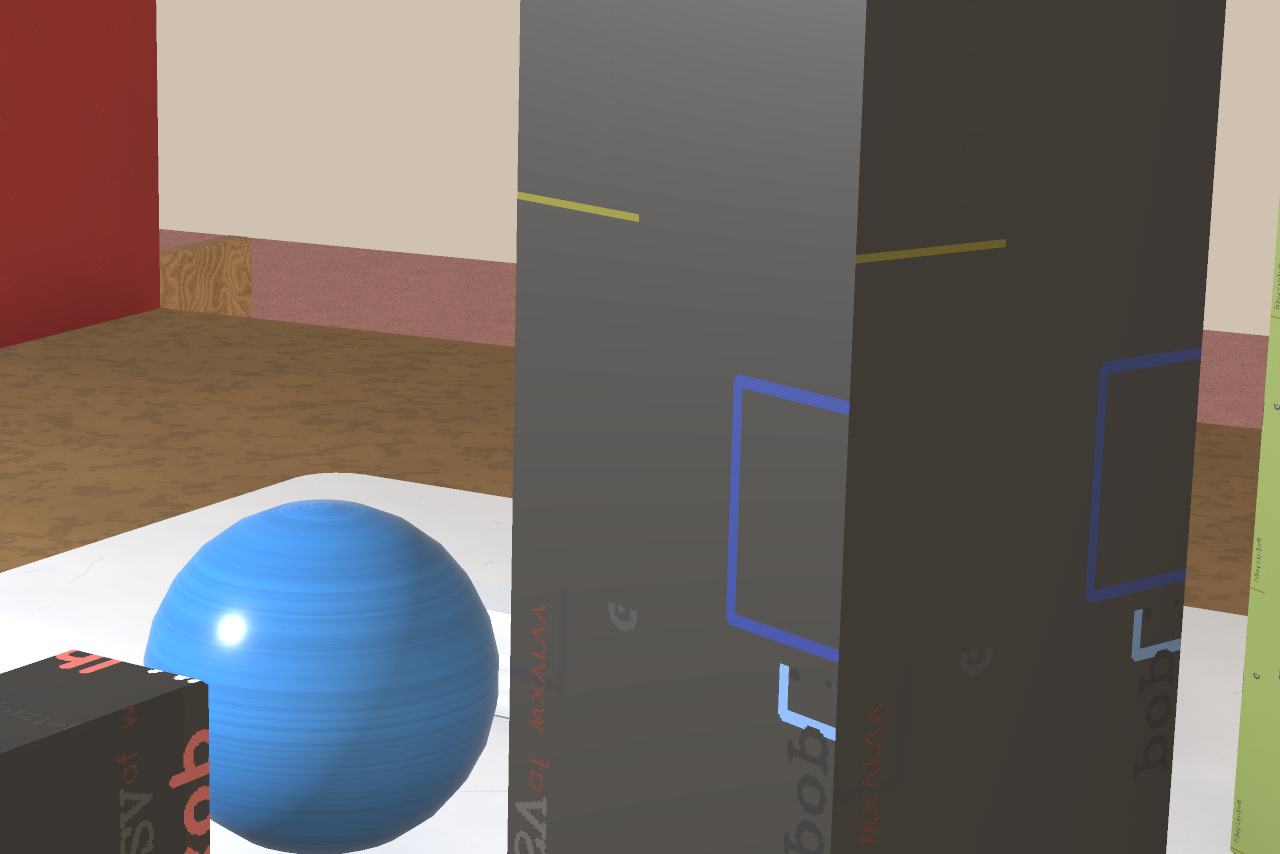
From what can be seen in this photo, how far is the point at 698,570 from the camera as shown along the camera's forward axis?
354 millimetres

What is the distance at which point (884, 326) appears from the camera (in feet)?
1.083

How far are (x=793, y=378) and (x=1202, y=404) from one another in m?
4.086

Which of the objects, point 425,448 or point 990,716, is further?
point 425,448

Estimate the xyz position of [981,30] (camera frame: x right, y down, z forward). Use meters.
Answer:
(0.042, -0.049, 0.332)

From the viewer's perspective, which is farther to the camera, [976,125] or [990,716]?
[990,716]

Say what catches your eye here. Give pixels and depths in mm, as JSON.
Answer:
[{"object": "ball", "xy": [331, 673], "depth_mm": 502}]

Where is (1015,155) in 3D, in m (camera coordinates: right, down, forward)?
(0.047, -0.034, 0.340)

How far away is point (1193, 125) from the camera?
36.1cm

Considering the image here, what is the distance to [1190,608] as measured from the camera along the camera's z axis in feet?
2.393

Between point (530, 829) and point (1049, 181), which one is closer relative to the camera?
point (1049, 181)

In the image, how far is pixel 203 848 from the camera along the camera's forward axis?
41.3 centimetres

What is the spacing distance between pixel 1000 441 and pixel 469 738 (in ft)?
0.658

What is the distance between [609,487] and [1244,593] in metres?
0.423

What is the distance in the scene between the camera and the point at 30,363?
3.370 ft

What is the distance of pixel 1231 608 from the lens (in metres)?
0.735

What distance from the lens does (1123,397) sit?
0.362 metres

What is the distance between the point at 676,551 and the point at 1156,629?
0.071 meters
